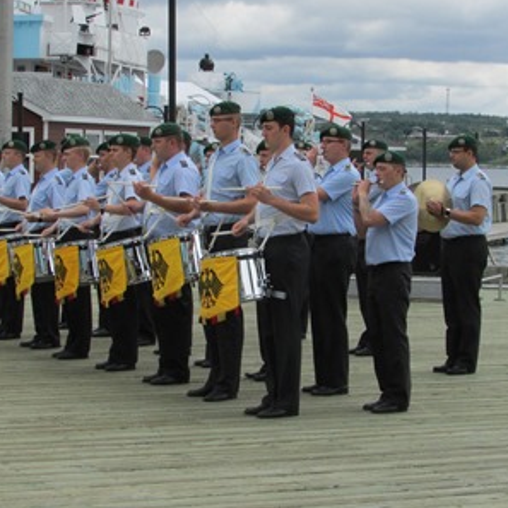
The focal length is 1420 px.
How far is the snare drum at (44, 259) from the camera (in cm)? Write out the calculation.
Opposite edges: (42, 237), (47, 281)
True size ≈ 37.4 cm
Apparent size = √((47 - 42)² + (281 - 237)²) = 44 px
Depth = focal length × true size / apparent size = 1420 × 37.4 / 44 = 1207.0 cm
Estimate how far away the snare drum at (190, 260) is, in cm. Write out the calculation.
Opposite edges: (187, 232), (195, 282)
True size ≈ 34.2 cm
Apparent size = √((195 - 187)² + (282 - 232)²) = 51 px
Depth = focal length × true size / apparent size = 1420 × 34.2 / 51 = 952.2 cm
